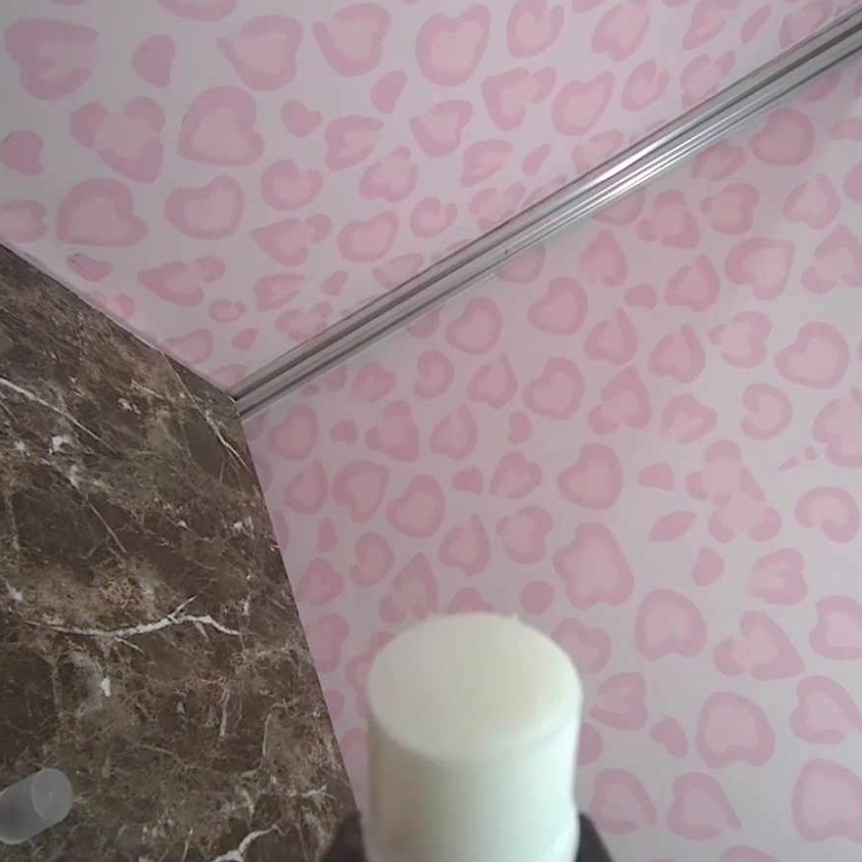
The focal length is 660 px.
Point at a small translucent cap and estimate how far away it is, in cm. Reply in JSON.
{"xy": [33, 804], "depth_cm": 31.1}
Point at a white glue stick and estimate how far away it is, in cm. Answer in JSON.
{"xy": [477, 699], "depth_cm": 6.8}
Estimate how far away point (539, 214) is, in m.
0.799
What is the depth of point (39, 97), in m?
0.480
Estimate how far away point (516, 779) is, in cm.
6.4
